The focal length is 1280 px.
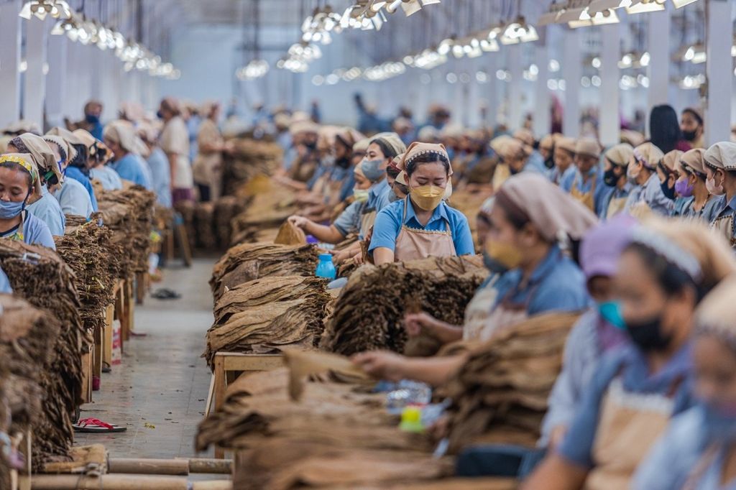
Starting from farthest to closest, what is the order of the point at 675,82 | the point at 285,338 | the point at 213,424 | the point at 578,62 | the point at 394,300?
the point at 675,82 → the point at 578,62 → the point at 285,338 → the point at 394,300 → the point at 213,424

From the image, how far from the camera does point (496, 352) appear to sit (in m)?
4.11

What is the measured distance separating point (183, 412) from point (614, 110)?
335 inches

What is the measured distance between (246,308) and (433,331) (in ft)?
7.81

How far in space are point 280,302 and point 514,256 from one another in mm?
3182

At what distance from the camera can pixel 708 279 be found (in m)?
3.46

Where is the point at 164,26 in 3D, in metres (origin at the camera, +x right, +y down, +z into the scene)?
(-6.53, -7.01, 40.97)

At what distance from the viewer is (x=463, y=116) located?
40156 millimetres

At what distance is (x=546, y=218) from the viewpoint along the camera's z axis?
4316 mm

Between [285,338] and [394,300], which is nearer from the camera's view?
[394,300]

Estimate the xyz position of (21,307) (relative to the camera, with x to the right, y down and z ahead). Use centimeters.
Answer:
(-140, 25, 515)

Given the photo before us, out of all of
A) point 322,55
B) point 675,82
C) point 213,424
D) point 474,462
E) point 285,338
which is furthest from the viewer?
point 322,55

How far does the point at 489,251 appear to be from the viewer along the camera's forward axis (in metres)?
4.44

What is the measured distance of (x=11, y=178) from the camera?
6832 mm

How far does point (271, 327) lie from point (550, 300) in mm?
2976

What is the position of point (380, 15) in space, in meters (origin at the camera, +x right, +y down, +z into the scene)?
(0.12, -2.13, 11.88)

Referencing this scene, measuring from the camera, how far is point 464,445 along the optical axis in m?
4.07

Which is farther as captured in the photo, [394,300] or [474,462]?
[394,300]

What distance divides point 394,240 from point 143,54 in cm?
1733

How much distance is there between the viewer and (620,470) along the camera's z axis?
3.50 meters

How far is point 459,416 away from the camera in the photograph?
4168mm

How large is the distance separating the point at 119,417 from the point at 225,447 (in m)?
3.89

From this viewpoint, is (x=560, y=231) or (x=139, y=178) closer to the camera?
(x=560, y=231)
